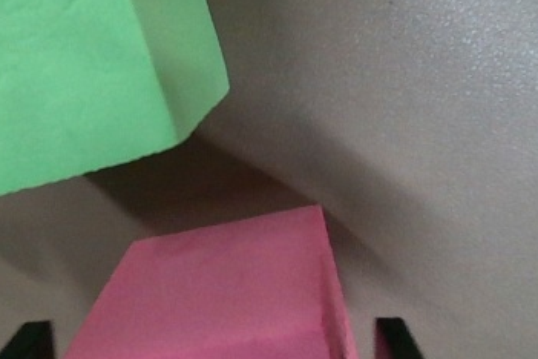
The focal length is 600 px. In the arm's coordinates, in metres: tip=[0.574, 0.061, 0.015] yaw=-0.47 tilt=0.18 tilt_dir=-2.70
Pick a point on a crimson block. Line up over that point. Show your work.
Crimson block: pixel (222, 352)
Where the gripper would land: (215, 332)
Offset right in the picture ≈ 0.010 m
Offset up in the picture ≈ 0.027 m, ignoring height (the point only appears below the landing spot because of the viewpoint)
Picture right, in the arm's axes = (cos(yaw), sin(yaw)) = (cos(-0.47), sin(-0.47)) = (0.892, -0.453)
Picture up, in the arm's axes = (-sin(yaw), cos(yaw)) = (0.453, 0.892)
Move = offset right · picture right + offset up · picture up = 0.010 · (0.892, -0.453) + 0.027 · (0.453, 0.892) = (0.021, 0.020) m
New position = tip + move = (0.574, 0.061) + (0.021, 0.020) = (0.595, 0.081) m
Length of the move = √(0.021² + 0.020²) = 0.029 m
Lined up before the move (within 0.02 m)? 0.029 ≥ 0.02, so no
